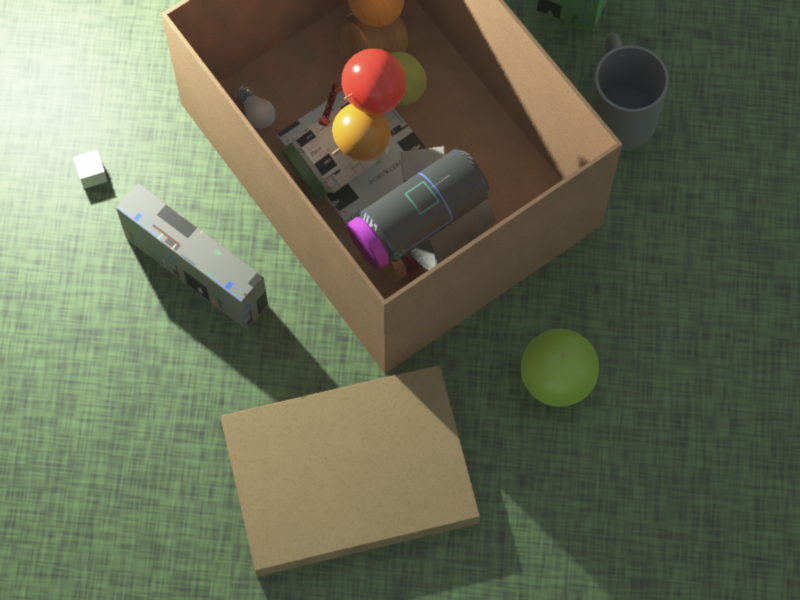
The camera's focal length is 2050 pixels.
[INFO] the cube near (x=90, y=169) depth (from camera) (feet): 8
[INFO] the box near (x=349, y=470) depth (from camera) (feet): 7
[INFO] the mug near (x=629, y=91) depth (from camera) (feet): 8
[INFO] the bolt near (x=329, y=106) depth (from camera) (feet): 7
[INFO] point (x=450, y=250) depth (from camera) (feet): 7
